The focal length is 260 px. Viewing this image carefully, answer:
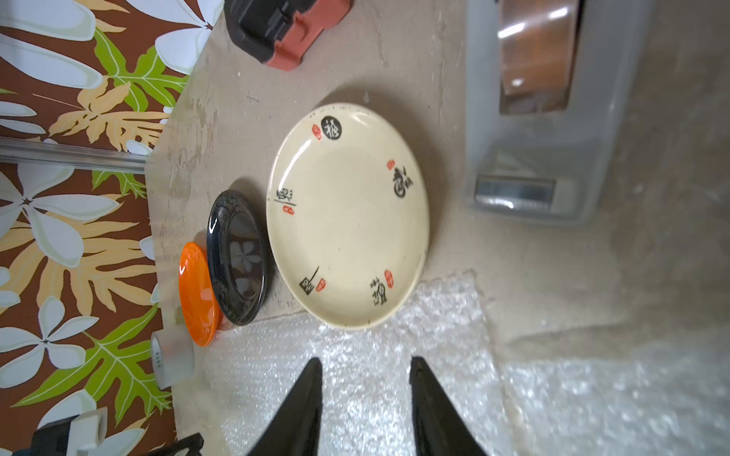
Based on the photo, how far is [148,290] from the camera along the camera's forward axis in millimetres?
650

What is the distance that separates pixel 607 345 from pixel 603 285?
25mm

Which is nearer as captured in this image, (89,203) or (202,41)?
(202,41)

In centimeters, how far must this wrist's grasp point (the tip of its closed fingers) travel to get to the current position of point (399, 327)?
9.0

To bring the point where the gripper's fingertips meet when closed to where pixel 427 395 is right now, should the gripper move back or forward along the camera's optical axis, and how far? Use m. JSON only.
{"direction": "back", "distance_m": 0.021}

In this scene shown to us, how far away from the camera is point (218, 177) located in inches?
14.42

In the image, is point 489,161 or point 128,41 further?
point 128,41

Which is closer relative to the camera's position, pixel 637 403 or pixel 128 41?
pixel 637 403

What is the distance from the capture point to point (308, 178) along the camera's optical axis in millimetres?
226

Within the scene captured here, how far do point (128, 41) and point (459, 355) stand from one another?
58.6cm

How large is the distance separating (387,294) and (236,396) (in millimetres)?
323

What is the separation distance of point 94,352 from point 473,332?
792 mm

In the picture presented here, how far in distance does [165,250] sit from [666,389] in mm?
724

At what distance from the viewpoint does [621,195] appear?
0.11 m

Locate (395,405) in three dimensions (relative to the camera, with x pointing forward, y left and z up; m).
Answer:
(0.186, -0.024, -0.121)

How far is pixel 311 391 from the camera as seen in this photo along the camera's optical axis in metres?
0.08

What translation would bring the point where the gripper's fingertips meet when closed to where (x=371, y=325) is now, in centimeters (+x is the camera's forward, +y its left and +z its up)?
(8.0, -0.5, -1.2)

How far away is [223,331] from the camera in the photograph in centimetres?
37.9

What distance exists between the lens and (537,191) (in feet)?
0.29

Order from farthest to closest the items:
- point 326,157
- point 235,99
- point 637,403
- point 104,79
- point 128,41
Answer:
point 104,79, point 128,41, point 235,99, point 326,157, point 637,403

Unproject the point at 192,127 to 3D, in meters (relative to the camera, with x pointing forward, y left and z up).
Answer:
(0.424, 0.283, 0.155)

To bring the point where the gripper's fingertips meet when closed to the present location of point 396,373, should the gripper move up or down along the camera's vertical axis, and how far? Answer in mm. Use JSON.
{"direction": "down", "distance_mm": 48}

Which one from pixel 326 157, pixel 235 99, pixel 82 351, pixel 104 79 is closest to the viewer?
pixel 326 157

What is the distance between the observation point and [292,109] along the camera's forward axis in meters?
0.24

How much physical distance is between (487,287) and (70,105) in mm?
743

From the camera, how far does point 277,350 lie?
28.5 centimetres

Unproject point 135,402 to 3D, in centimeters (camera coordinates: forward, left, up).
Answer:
(58.5, 52.1, -37.5)
